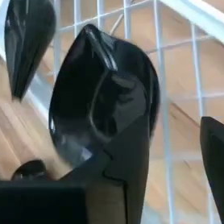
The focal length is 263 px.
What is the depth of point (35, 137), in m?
0.43
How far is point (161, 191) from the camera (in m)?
0.33
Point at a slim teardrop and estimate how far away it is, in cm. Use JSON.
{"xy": [24, 30], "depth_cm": 20.4}
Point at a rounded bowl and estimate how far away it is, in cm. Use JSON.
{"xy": [103, 93], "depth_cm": 16.5}
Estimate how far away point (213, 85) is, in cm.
31.8
